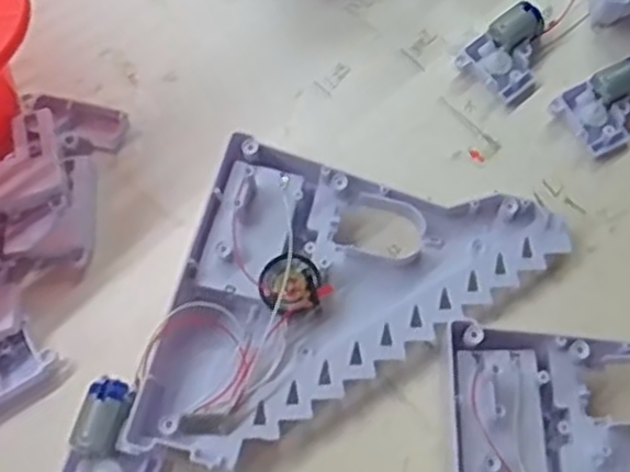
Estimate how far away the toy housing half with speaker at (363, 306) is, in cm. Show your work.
Endpoints: (218, 172), (568, 252)
Real size ≈ 15.4 cm
Apparent size = √((568 − 218)² + (252 − 172)²) = 359 px
Focal length ≈ 800 px
Depth = focal length × real size / apparent size = 800 × 15.4 / 359 = 34.3 cm
